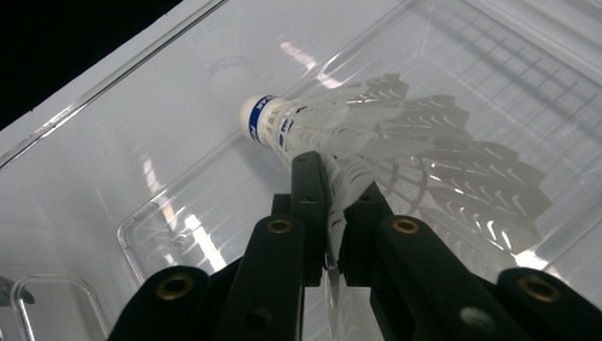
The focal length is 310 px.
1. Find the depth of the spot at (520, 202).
Approximately 13.6 cm
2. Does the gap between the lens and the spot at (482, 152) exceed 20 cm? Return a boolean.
False
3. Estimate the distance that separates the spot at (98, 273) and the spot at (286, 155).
Approximately 13.3 cm
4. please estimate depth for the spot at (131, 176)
Approximately 19.2 cm
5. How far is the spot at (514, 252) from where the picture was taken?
Approximately 13.0 cm
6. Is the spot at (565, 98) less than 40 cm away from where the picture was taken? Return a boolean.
True
